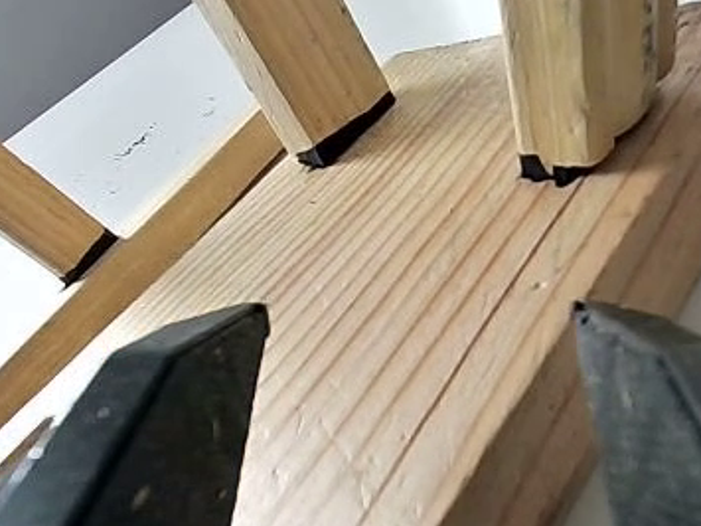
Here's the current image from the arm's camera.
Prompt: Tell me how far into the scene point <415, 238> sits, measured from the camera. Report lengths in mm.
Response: 134

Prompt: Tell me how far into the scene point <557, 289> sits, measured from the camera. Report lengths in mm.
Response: 100

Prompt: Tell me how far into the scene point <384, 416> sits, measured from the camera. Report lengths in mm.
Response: 101

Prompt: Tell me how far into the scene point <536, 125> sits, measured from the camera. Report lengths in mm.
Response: 119

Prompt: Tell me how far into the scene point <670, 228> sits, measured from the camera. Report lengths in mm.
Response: 106

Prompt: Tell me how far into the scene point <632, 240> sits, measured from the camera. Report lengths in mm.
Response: 101

